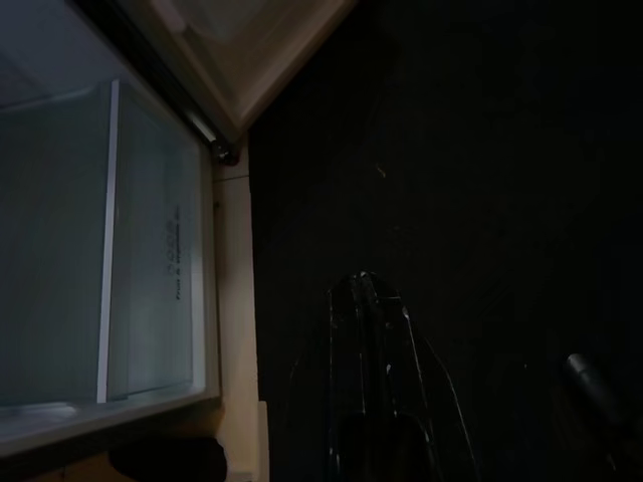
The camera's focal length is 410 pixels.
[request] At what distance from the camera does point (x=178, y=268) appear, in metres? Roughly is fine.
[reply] Maybe 0.64 m.
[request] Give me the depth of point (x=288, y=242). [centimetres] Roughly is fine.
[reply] I'd estimate 77 cm.
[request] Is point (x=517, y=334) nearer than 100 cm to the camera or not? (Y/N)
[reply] Y
